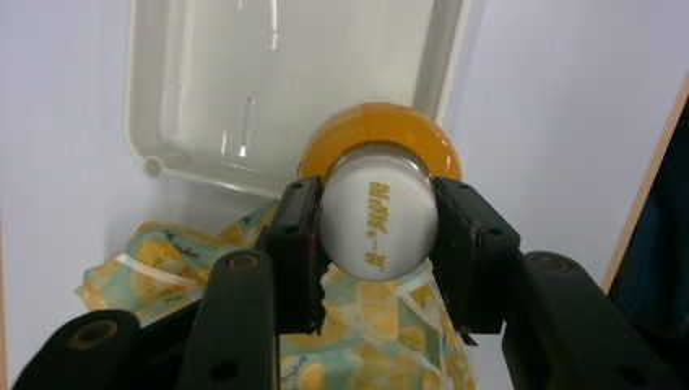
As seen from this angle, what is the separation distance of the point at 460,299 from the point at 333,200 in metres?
0.039

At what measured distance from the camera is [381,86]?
24.9 centimetres

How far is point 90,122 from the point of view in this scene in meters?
0.277

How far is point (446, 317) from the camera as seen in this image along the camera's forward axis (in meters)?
0.270

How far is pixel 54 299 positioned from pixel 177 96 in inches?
8.91

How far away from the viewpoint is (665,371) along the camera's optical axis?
4.8cm

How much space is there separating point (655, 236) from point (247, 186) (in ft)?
1.199

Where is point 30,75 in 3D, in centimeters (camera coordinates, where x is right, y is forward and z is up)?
(-24.5, 27.3, 9.3)

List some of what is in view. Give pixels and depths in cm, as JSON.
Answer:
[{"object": "white cap", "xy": [374, 218], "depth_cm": 9.2}, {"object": "tray", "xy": [202, 98], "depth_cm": 26.2}]

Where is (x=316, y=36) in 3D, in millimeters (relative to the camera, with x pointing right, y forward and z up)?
(-20, 246, 111)

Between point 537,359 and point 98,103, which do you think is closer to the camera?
point 537,359

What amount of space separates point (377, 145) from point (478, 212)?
41mm

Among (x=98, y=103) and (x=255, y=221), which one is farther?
(x=98, y=103)

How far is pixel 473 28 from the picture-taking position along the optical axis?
0.781ft

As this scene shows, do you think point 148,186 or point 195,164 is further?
point 148,186

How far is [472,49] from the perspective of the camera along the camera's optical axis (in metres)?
0.241

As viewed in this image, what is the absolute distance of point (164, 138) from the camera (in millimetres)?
266

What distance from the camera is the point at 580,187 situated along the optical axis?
0.844ft
